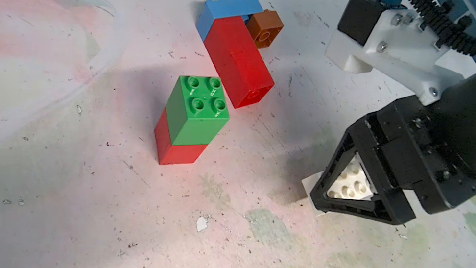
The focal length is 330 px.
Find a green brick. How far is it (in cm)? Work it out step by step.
Pixel: (197, 106)
Edges: (197, 76), (197, 144)
Span in pixels = 144 - 76 = 68 px
True span: about 4.8 cm
Depth = focal length * true span / span in pixels = 330 * 4.8 / 68 = 23.3 cm
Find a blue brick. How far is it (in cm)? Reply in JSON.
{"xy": [240, 6], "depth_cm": 33.3}
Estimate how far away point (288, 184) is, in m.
0.320
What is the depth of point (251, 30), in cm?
34.4
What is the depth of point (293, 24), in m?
0.402
